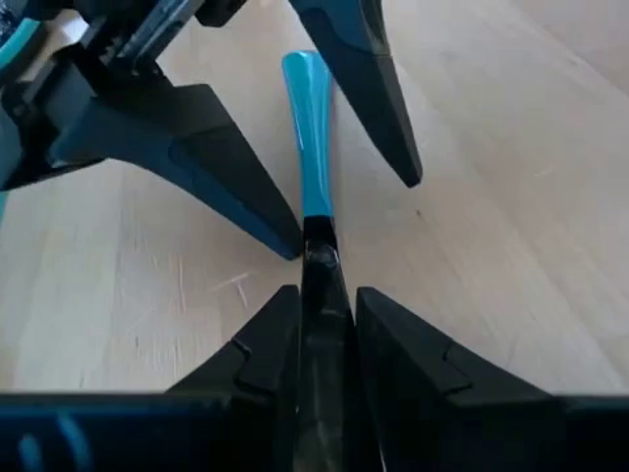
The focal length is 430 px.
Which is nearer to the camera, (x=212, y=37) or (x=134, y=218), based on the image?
(x=134, y=218)

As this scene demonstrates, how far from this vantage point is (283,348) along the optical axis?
0.236 ft

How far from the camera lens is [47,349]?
14.0 cm

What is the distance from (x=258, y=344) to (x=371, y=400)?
3.4 centimetres

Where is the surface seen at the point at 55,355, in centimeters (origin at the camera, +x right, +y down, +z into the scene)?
(-8.7, 4.0, 13.7)

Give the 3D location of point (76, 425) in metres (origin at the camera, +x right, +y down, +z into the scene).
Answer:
(-0.019, 0.015, 0.033)

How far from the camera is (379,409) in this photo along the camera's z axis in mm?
87

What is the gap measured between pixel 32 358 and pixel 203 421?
142 mm

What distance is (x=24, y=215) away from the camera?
0.627 ft

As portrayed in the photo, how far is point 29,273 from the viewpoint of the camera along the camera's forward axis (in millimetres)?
167

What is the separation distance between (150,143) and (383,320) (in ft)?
0.25

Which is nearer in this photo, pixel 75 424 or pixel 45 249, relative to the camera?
pixel 75 424

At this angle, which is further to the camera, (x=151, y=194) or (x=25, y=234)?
(x=25, y=234)

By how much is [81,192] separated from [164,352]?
10.0 cm

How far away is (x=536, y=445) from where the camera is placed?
4.2 centimetres

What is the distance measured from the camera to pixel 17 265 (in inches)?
6.82

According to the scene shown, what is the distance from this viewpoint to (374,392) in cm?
9.0
